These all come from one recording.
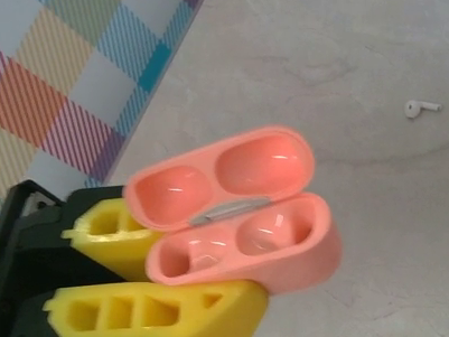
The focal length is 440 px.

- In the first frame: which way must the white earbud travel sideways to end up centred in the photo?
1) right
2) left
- 2) left
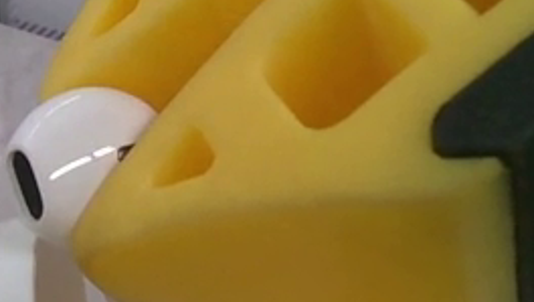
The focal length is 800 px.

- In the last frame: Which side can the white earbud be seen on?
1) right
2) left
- 2) left
